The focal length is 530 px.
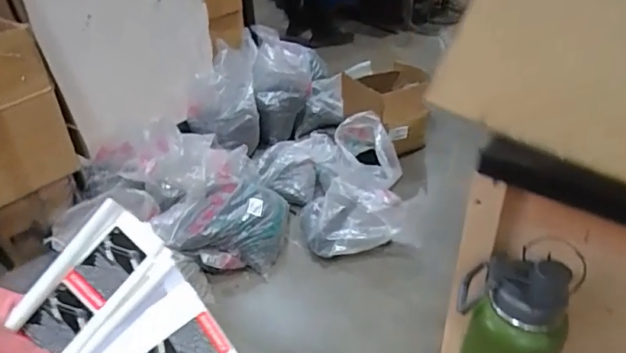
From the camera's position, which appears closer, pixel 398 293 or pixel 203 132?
pixel 398 293

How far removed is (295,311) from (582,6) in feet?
3.952

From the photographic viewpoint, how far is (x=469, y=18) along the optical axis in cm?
47.1

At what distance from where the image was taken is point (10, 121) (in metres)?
1.392

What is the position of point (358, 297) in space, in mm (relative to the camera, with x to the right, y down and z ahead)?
(132, 353, 1539)

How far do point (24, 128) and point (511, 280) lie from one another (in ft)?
4.425

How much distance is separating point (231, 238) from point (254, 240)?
0.068 m

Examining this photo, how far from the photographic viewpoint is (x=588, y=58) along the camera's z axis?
1.817 feet

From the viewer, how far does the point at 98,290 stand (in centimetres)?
36.3

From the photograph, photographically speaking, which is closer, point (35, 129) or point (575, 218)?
point (575, 218)

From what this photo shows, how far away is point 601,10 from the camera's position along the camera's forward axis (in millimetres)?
482

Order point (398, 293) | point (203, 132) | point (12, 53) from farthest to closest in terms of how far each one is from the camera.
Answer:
point (203, 132) → point (398, 293) → point (12, 53)

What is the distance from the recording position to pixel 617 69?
57.3 centimetres

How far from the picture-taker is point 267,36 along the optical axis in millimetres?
2546

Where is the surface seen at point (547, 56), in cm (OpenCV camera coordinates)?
(24.4, -12.5, 54.9)

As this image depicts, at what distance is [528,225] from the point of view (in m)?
0.536

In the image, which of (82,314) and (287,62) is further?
(287,62)

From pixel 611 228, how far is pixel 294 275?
1208 millimetres

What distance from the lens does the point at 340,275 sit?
1608 millimetres

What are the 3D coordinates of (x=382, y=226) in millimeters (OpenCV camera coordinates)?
(216, 155, 1632)

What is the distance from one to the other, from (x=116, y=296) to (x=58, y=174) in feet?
4.174

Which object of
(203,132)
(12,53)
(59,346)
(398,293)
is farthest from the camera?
(203,132)

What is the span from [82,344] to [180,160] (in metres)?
1.344
